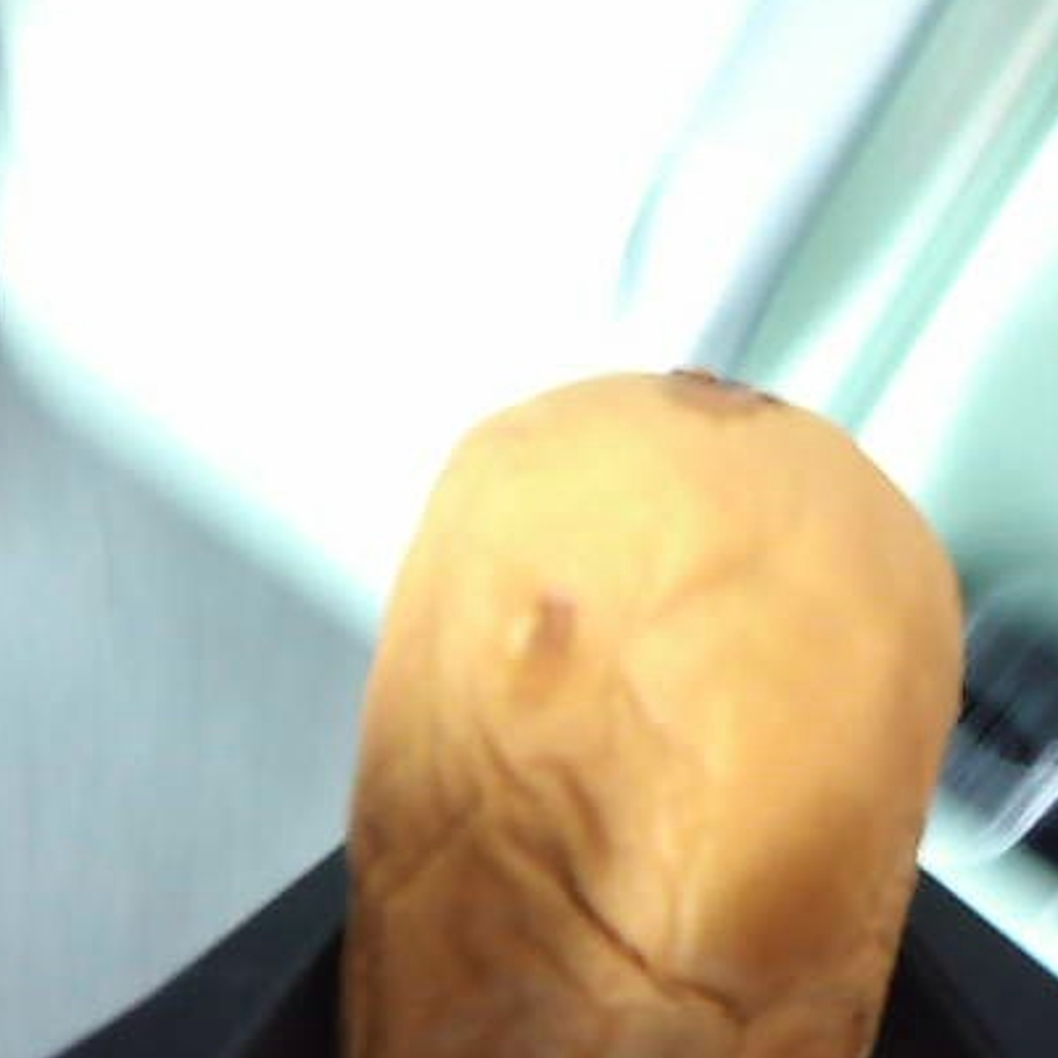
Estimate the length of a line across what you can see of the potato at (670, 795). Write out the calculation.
True span ~ 4.1 cm
Endpoints: (356, 783), (926, 805)
Apparent span = sqrt((926 - 356)**2 + (805 - 783)**2) = 570 px
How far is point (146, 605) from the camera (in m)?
0.322
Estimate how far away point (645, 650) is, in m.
0.075
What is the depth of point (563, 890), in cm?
7.7
